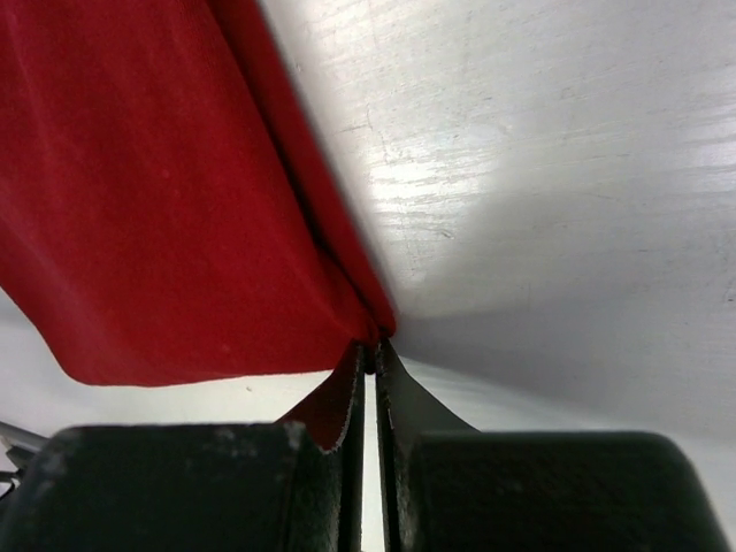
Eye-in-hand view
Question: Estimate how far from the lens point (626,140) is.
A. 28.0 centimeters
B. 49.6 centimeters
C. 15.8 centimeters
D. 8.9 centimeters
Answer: D. 8.9 centimeters

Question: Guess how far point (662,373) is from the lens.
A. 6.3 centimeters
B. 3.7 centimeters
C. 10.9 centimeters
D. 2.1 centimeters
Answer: C. 10.9 centimeters

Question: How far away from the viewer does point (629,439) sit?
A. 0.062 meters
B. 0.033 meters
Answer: B. 0.033 meters

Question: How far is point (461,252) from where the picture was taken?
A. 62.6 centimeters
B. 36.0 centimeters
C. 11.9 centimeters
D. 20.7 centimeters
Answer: C. 11.9 centimeters

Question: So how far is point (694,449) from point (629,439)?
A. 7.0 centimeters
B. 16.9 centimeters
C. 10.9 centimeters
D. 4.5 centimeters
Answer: C. 10.9 centimeters

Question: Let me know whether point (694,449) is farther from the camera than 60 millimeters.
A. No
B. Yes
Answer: B. Yes

